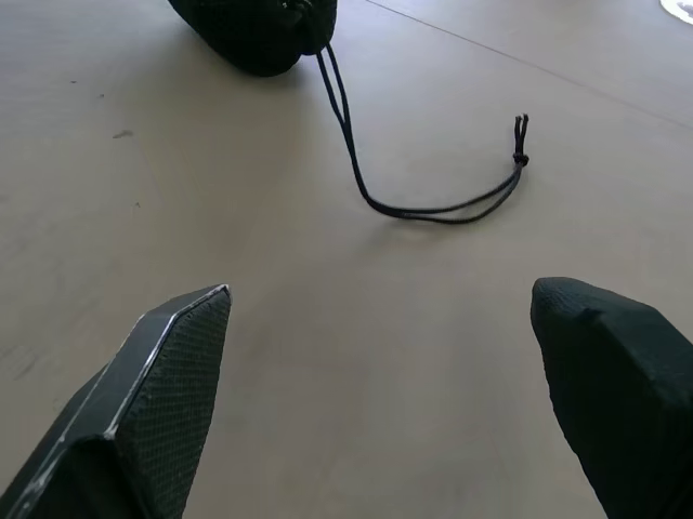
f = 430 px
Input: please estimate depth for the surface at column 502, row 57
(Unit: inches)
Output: 11.3
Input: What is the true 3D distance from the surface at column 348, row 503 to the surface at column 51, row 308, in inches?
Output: 4.3
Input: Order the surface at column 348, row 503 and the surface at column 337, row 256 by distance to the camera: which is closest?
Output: surface at column 348, row 503
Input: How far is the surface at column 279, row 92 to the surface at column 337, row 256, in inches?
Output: 4.5
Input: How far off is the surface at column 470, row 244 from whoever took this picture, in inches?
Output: 7.1
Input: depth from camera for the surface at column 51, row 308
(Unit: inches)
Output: 5.4
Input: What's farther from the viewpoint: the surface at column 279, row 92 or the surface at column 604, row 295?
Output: surface at column 279, row 92
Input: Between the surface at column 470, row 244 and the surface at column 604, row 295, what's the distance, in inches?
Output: 4.1
